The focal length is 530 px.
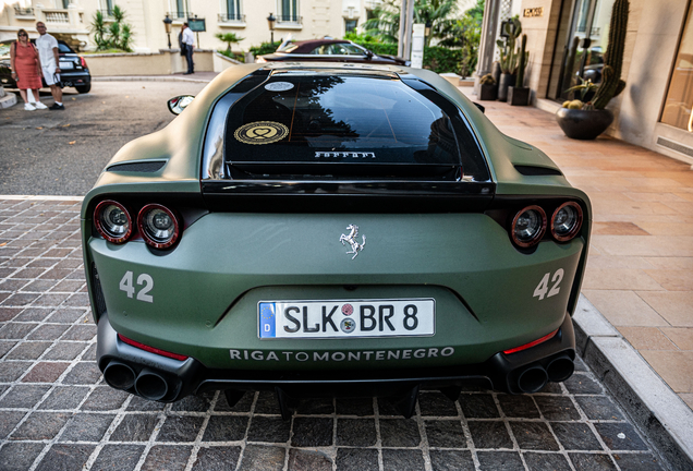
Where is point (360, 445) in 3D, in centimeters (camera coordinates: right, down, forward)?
(6, 89, 226)

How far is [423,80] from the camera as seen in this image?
287 centimetres

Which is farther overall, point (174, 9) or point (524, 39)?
point (174, 9)

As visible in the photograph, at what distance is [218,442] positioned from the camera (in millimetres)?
2264

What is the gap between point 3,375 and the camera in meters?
2.70

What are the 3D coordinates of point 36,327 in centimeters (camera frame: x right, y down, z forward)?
(-184, 55, 316)

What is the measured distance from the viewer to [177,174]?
75.0 inches

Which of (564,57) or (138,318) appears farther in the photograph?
(564,57)

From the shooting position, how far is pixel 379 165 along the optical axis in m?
1.97

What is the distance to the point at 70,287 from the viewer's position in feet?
12.0

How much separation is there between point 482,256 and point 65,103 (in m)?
15.3

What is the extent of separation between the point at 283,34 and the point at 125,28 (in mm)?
12734

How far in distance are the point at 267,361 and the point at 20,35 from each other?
43.9ft

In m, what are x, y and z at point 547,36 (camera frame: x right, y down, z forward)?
(5.20, -5.15, 13.77)

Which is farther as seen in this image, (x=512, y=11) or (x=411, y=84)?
(x=512, y=11)

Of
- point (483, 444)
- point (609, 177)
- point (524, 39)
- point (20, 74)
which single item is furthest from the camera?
point (524, 39)

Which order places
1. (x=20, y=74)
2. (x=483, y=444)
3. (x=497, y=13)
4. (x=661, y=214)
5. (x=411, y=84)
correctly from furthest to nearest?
(x=497, y=13) > (x=20, y=74) > (x=661, y=214) > (x=411, y=84) > (x=483, y=444)

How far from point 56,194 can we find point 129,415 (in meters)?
4.53

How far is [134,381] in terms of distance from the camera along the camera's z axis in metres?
2.00

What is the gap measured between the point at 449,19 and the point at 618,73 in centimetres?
2447

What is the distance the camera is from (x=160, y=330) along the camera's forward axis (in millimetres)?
1928

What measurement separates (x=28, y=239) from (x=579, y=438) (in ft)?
14.6

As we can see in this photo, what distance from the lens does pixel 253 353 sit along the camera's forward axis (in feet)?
6.08
